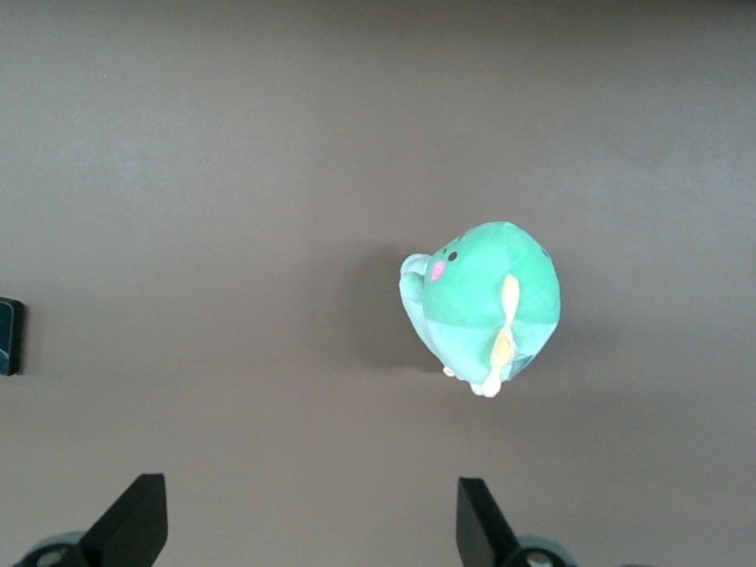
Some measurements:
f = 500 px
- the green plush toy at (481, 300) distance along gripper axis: 19 cm
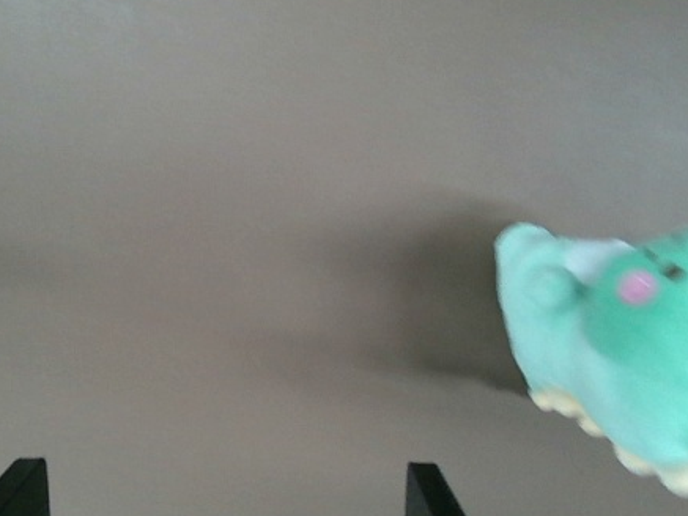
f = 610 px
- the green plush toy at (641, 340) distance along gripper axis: 12 cm
